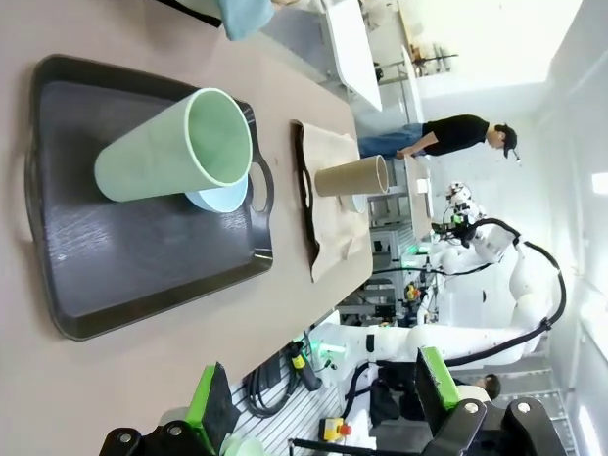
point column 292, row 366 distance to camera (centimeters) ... 94.6
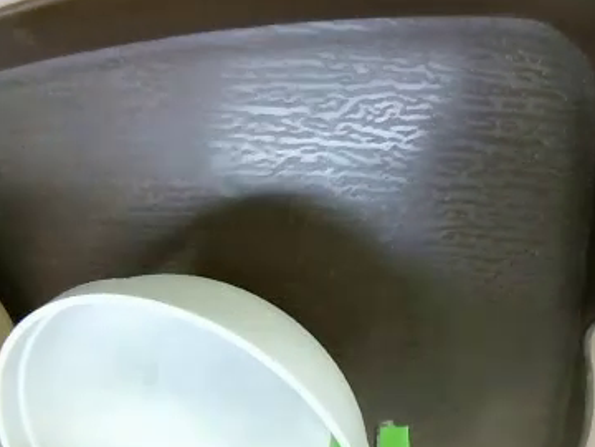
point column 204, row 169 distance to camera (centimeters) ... 18.3
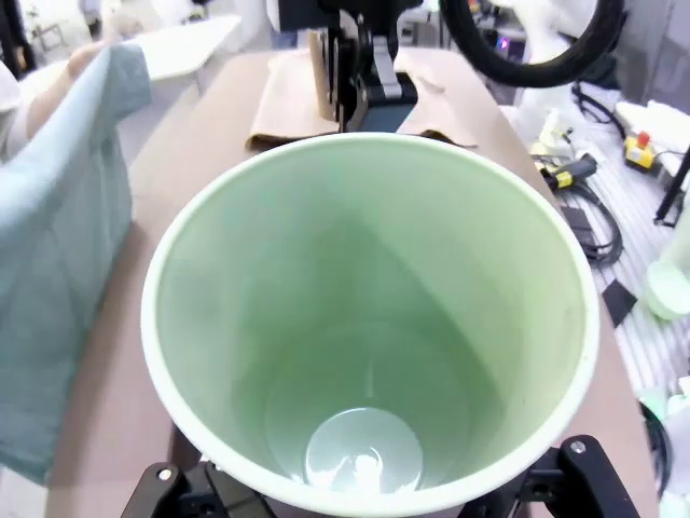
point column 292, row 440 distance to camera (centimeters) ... 16.4
